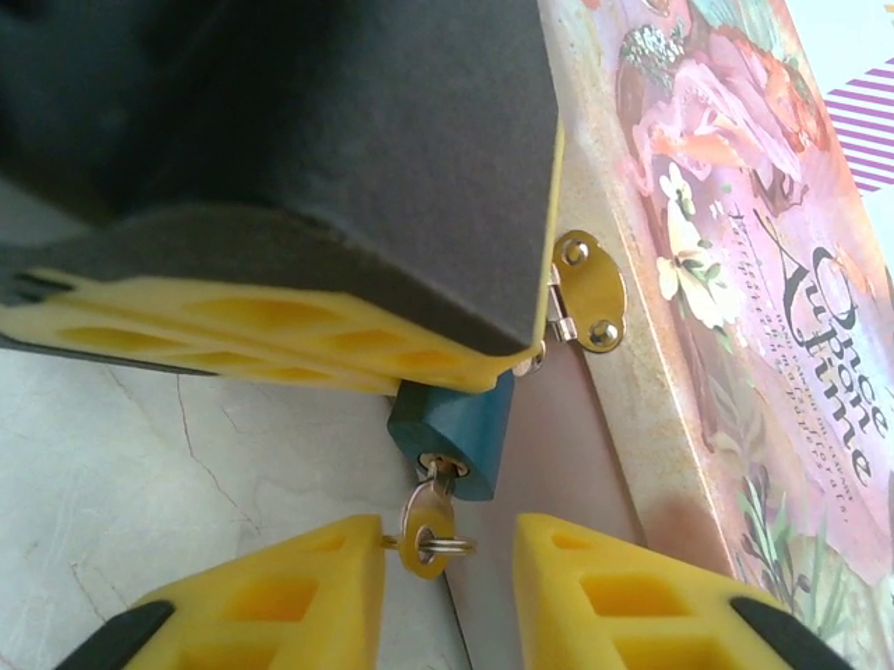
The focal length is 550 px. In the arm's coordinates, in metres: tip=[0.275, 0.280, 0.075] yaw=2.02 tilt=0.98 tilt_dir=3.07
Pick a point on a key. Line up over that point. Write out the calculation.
Key: at (429, 525)
Spot straight below the gripper: (449, 543)
Gap right in the image ≈ -0.007 m
Gap up in the image ≈ 0.002 m
Image right, in the arm's axes = (cos(yaw), sin(yaw)) = (cos(2.02), sin(2.02)) = (-0.434, 0.901)
Image up, in the arm's axes = (-sin(yaw), cos(yaw)) = (-0.901, -0.434)
Move = gap right × image right + gap up × image up = -0.007 × (-0.434, 0.901) + 0.002 × (-0.901, -0.434) = (0.001, -0.007) m
New position = tip + move = (0.275, 0.280) + (0.001, -0.007) = (0.276, 0.273) m
Length of the move = √(0.001² + (-0.007)²) = 0.007 m
Already lined up (within 0.02 m)? 0.007 < 0.02, so yes
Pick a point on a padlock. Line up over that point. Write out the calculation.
Padlock: at (454, 432)
Spot straight below the gripper: (449, 543)
Gap right in the image ≈ -0.011 m
Gap up in the image ≈ 0.015 m
Image right, in the arm's axes = (cos(yaw), sin(yaw)) = (cos(2.02), sin(2.02)) = (-0.434, 0.901)
Image up, in the arm's axes = (-sin(yaw), cos(yaw)) = (-0.901, -0.434)
Move = gap right × image right + gap up × image up = -0.011 × (-0.434, 0.901) + 0.015 × (-0.901, -0.434) = (-0.009, -0.016) m
New position = tip + move = (0.275, 0.280) + (-0.009, -0.016) = (0.266, 0.264) m
Length of the move = √((-0.009)² + (-0.016)²) = 0.018 m
Already lined up (within 0.02 m)? 0.018 < 0.02, so yes
